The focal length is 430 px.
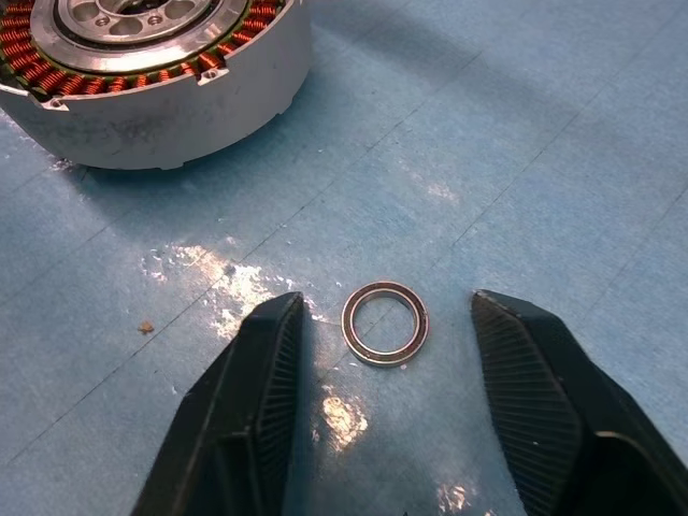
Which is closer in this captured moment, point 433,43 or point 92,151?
point 92,151

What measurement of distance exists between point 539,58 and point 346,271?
0.328 feet

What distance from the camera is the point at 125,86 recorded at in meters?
0.106

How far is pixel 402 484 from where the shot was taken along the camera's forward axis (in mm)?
89

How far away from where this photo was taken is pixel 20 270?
114 millimetres

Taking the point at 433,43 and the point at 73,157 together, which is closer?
the point at 73,157

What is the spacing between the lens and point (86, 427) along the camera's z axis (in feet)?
0.317

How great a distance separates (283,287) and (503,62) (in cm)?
10.5

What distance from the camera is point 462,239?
0.115m

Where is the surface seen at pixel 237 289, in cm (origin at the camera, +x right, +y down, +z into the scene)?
(-2.6, 0.8, 11.0)

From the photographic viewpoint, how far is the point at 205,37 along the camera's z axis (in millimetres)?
111

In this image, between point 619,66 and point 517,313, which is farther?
point 619,66

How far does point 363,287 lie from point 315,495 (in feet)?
0.155

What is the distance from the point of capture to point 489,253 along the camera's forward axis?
11.3 cm

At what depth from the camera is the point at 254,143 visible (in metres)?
0.130

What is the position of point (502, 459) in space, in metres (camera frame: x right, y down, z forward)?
(0.036, 0.044, 0.092)

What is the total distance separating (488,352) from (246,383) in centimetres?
5.6
